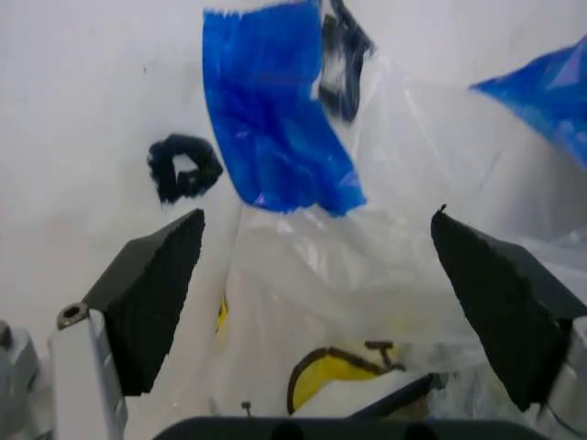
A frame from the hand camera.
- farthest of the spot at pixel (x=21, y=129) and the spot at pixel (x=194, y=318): the spot at pixel (x=194, y=318)
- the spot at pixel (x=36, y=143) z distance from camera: 23.3 centimeters
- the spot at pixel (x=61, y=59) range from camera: 22.6 centimeters
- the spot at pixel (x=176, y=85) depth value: 24.8 centimeters
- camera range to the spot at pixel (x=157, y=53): 24.1 centimeters
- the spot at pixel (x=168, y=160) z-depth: 25.7 centimeters
